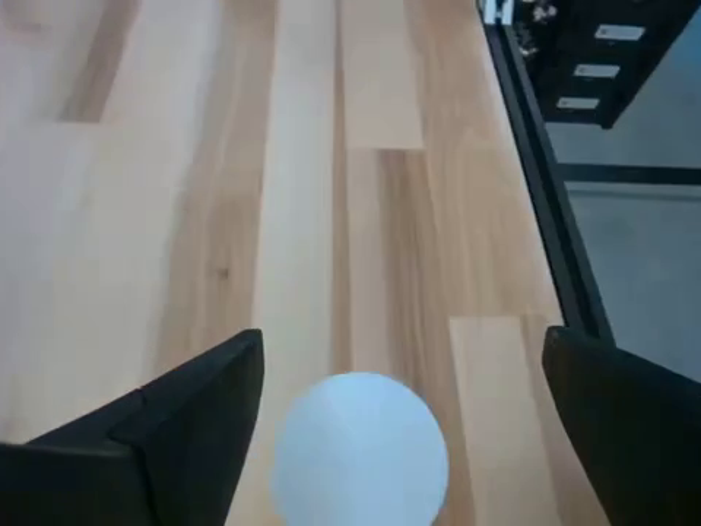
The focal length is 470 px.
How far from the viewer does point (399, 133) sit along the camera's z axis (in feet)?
0.880

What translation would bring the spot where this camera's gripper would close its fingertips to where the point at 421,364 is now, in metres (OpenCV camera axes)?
(0.018, 0.023, 0.090)

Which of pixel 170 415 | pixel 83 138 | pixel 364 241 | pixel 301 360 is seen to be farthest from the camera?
pixel 83 138

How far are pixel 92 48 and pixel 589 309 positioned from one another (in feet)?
1.040

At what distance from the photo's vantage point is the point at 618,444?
0.078 m

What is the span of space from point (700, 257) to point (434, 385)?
54.12 inches

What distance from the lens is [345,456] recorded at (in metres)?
0.118

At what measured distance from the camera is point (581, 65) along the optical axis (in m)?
0.477

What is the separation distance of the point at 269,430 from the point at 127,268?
99 millimetres

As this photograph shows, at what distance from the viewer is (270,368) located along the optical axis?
0.640ft

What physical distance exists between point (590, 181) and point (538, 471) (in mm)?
1361

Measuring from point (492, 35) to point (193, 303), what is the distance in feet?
0.878

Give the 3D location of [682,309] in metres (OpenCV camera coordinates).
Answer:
(0.827, 0.115, 1.147)

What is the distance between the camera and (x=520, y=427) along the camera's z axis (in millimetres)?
188

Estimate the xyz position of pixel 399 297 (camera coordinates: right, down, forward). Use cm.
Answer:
(2.2, 1.6, 21.5)

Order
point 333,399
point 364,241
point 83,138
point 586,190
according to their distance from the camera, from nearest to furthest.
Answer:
1. point 333,399
2. point 364,241
3. point 83,138
4. point 586,190

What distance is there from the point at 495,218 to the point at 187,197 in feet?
0.512

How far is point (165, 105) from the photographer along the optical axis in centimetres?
26.8

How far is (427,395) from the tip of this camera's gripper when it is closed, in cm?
9.2

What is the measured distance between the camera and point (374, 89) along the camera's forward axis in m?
0.286

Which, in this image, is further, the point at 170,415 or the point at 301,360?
the point at 301,360

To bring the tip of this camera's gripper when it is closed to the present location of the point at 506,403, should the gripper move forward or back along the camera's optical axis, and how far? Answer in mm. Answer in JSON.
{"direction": "forward", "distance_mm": 84}

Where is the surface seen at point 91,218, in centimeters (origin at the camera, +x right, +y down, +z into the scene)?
(-12.4, -2.1, 22.7)

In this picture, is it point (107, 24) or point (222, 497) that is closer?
point (222, 497)

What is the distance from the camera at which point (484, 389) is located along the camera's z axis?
0.196m

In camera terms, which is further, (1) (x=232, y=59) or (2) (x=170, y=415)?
(1) (x=232, y=59)

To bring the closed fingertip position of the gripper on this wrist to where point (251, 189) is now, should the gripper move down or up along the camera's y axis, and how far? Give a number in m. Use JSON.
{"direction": "up", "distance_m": 0.058}
